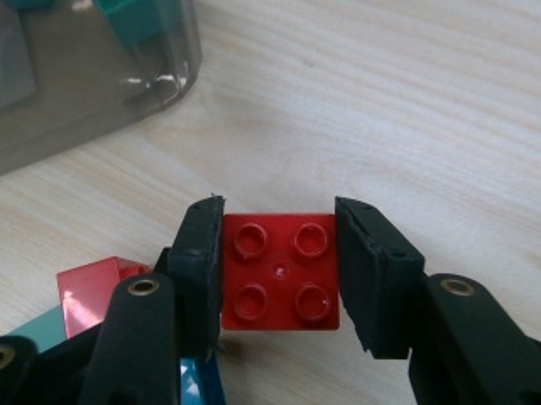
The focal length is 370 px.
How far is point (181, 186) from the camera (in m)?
0.149
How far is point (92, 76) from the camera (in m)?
0.162
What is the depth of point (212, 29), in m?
0.167
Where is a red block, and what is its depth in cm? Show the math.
Position in the image: (279, 245)
Opposite edges: (280, 215), (280, 329)
Apparent size = 329 - 215 = 114 px
Physical size ≈ 2.9 cm
Depth = focal length * physical size / apparent size = 370 * 2.9 / 114 = 9.4 cm
